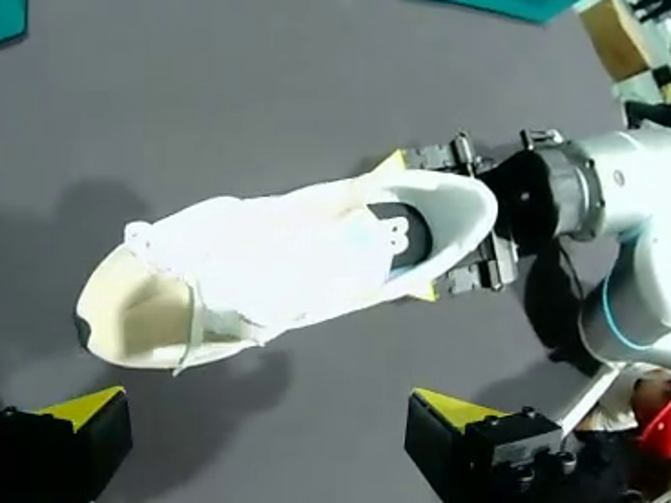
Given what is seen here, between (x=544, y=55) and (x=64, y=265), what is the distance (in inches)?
27.98

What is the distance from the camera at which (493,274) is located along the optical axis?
0.29 meters

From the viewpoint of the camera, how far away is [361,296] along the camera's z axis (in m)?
0.23

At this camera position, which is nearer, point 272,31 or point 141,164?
point 141,164

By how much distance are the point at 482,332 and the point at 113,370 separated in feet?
1.18

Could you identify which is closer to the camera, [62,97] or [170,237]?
[170,237]

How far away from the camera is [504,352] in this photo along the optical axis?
40.9 cm

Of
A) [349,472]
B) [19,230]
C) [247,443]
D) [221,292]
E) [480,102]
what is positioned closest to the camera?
[221,292]

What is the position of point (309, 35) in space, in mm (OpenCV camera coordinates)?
(-20, -212, 337)

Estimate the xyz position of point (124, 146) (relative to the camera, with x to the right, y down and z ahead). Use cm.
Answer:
(-16.2, -8.4, 26.2)

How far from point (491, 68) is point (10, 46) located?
55.1 centimetres

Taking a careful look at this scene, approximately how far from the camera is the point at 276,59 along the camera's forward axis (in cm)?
32.1

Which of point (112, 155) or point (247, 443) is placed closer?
point (112, 155)

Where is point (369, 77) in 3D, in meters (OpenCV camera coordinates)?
(0.037, -0.174, 0.360)

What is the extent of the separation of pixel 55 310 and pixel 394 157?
291mm

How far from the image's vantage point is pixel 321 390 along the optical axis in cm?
31.4

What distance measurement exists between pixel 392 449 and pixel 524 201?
0.26 metres

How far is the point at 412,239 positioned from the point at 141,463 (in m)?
0.28

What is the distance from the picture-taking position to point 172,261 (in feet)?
0.66

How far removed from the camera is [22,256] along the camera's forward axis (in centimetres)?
22.2

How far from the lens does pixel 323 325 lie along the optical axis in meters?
0.32

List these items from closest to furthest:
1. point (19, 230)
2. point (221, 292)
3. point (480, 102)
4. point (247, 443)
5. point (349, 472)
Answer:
1. point (221, 292)
2. point (19, 230)
3. point (247, 443)
4. point (349, 472)
5. point (480, 102)

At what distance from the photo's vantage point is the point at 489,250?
0.958 ft
